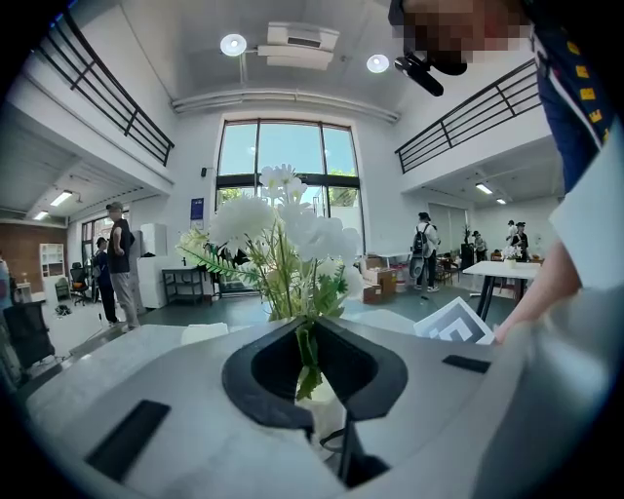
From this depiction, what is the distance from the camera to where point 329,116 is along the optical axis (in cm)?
269.4

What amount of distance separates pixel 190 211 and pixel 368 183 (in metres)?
3.590

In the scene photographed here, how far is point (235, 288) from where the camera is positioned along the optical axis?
9.133 ft

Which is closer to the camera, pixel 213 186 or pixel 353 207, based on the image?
pixel 213 186

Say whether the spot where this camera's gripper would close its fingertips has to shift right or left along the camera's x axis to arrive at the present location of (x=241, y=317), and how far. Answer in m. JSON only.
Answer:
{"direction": "left", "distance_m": 0.903}

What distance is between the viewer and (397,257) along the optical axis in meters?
2.594

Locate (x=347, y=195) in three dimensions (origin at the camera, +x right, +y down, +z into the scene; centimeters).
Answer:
(90.8, -113.0, 303.2)

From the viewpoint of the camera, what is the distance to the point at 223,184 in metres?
2.583

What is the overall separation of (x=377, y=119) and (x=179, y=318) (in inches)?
226.39

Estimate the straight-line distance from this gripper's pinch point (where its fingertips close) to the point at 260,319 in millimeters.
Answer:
1993

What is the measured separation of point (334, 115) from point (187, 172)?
11.277 ft

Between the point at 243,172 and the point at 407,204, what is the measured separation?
12.230ft

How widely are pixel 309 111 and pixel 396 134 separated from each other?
2.262 meters

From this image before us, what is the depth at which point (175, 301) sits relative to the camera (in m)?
2.111

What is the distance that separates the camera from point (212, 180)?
7.809ft

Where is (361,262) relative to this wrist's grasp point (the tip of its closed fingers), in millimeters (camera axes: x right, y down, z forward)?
(1033, 242, 2538)

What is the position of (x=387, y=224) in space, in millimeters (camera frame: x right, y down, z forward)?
(1771, -487, 2920)

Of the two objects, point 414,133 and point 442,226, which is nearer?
point 414,133

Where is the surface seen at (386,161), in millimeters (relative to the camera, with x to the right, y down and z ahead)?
(1898, -2024, 2906)

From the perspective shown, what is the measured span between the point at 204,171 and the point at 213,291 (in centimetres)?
230.1

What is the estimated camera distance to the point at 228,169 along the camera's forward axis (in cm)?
262.1

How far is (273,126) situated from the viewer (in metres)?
2.753

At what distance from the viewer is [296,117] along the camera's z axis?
271.7 centimetres

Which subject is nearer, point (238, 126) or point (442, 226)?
point (238, 126)

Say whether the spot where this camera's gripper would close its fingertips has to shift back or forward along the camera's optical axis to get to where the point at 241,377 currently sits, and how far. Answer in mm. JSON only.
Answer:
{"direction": "back", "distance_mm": 38}
